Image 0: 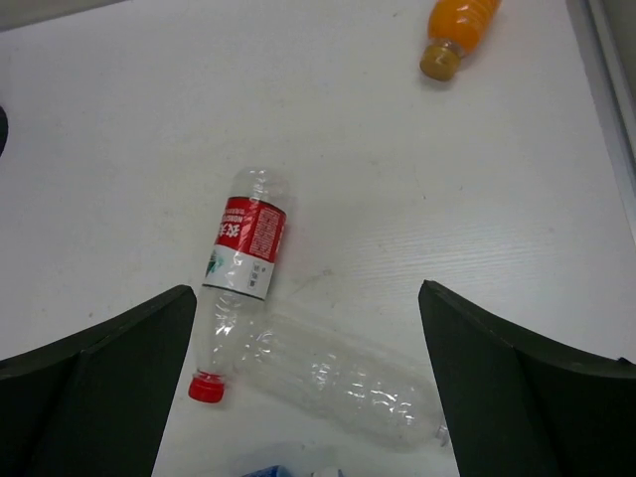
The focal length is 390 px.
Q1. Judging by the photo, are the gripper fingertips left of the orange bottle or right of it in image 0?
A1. left

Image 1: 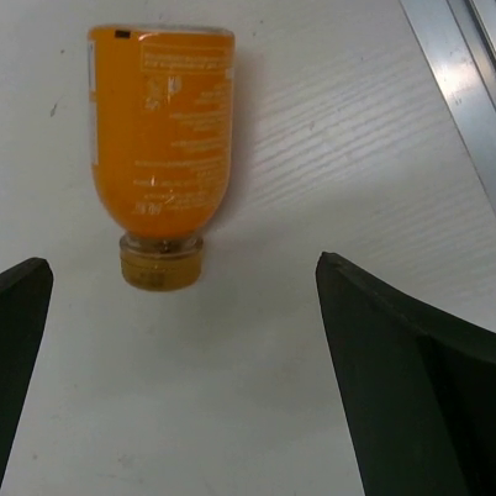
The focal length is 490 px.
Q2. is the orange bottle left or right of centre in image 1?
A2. left

